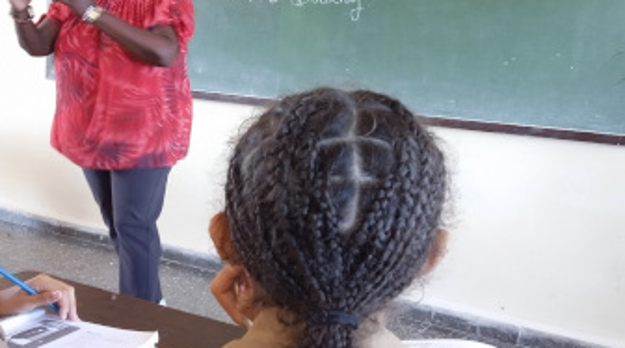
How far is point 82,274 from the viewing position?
3121 millimetres

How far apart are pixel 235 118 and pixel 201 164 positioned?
0.27 m

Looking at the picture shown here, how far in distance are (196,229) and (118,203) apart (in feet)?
3.73

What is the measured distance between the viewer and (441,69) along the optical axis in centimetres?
261

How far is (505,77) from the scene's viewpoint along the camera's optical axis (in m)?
2.52

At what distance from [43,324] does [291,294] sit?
0.65 m

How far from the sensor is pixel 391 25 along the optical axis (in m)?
2.65

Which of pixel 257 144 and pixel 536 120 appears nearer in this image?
pixel 257 144

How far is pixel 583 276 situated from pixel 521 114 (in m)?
0.56

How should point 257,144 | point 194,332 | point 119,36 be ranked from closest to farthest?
point 257,144 < point 194,332 < point 119,36

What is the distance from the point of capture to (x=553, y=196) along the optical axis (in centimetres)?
253

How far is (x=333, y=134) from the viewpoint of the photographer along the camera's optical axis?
62 centimetres

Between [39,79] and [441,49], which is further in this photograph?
[39,79]

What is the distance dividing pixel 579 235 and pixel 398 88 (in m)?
0.77

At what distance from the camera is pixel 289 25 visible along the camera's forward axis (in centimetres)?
284

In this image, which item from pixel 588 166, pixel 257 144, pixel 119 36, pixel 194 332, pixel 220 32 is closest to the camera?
pixel 257 144

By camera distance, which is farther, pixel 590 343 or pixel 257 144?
pixel 590 343

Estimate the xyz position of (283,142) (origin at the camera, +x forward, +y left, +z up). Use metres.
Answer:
(0.62, 0.02, 0.03)

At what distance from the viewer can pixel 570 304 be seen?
2.57m

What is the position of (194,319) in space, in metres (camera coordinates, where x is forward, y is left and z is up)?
(1.17, 0.18, -0.22)

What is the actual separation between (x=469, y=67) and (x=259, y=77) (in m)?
0.83

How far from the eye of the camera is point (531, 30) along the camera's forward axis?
8.05 feet

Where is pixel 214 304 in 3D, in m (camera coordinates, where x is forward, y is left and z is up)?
(2.86, 0.37, -0.49)
